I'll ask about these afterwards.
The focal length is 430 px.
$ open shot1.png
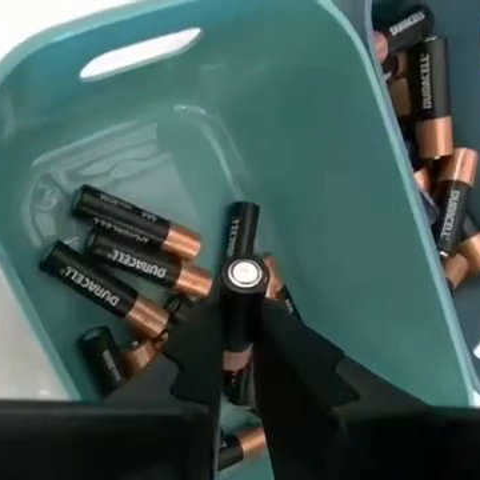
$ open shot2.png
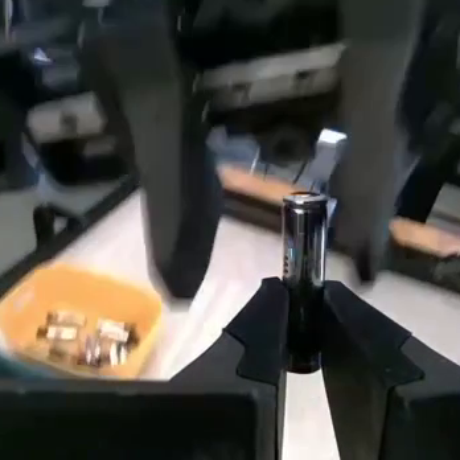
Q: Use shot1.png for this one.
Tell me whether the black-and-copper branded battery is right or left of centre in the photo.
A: Left
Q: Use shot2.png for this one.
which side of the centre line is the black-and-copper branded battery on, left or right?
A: Right
